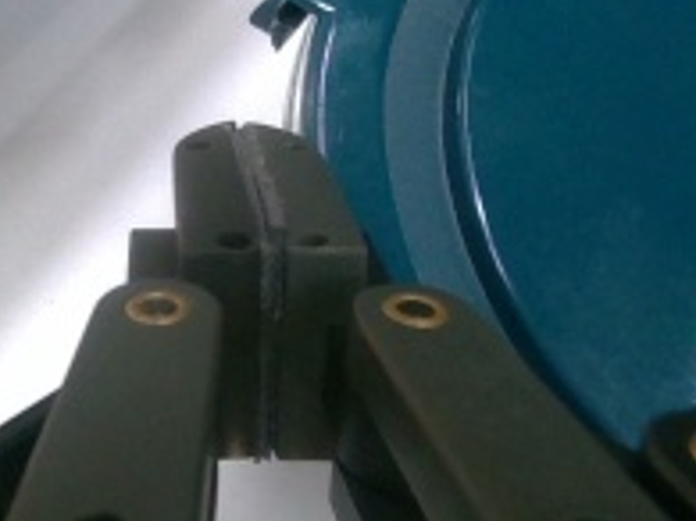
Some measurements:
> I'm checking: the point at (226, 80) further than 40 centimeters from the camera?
No
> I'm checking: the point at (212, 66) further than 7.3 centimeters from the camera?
Yes
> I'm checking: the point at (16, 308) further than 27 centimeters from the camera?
No
